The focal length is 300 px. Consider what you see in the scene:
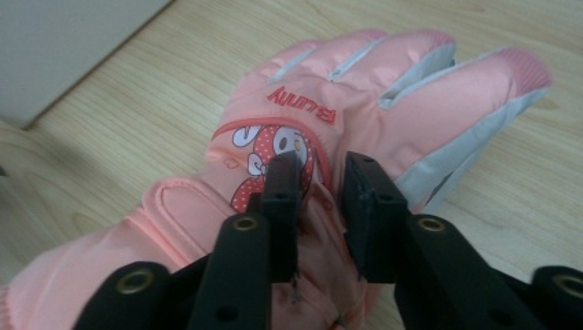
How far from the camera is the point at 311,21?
23.4cm

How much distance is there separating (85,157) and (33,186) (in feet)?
0.114

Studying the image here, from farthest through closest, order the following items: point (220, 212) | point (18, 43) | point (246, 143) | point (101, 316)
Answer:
point (18, 43), point (246, 143), point (220, 212), point (101, 316)

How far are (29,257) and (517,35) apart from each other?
350 millimetres

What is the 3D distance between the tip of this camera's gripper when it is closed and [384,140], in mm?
31

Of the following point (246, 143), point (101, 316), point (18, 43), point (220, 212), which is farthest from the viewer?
point (18, 43)

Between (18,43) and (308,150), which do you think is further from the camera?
(18,43)

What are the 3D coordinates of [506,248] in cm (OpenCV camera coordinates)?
(11.3, 4.4, 15.6)

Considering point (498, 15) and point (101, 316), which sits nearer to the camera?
point (101, 316)

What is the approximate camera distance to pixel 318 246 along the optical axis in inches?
3.68

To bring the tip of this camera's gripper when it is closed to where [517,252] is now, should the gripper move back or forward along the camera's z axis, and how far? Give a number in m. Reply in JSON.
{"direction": "forward", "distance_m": 0.042}

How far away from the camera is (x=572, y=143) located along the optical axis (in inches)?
7.01

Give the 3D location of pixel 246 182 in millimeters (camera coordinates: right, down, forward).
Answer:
(-16, 6, 106)

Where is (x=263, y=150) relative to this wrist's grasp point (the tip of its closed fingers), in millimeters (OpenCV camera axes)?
(-19, -12, 0)

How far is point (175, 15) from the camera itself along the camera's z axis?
24.5 cm

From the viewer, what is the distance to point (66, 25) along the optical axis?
7.63 inches

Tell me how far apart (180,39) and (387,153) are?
0.197 m

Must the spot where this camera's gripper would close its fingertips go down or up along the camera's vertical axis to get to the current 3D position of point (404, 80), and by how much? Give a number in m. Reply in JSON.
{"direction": "up", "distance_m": 0.044}

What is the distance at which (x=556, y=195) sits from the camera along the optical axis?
0.543 ft

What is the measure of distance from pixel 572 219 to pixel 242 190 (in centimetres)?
17.9

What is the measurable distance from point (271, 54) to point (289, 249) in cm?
17.8

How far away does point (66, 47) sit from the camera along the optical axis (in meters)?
0.200

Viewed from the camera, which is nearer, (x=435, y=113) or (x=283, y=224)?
(x=283, y=224)

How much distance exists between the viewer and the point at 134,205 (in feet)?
0.584

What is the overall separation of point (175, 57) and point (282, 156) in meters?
0.168

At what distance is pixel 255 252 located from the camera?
61mm

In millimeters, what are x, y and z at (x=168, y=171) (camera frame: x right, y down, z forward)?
(-76, 4, 186)
